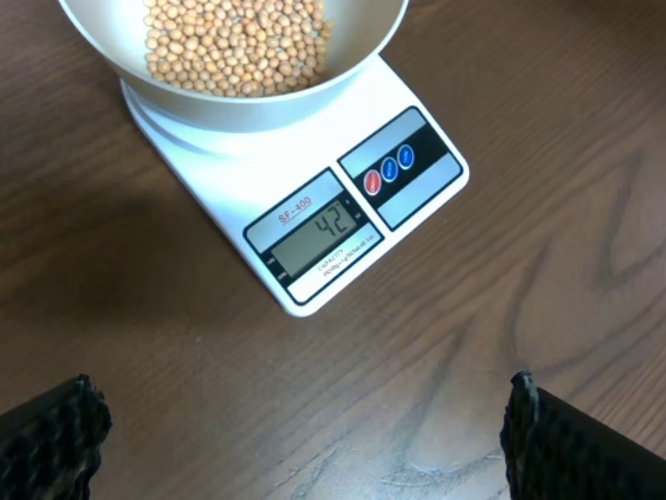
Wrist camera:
Expressed in the hand's own frame, the displacement to the white bowl @ <108, 22> is 0.109m left, 0.076m up and 0.203m forward.
Measured along the approach axis, the fingertips are short of the white scale @ <315, 189> by 0.190m.
Relative to the jaws, the side-to-side position of the white scale @ <315, 189> is 0.004m right.
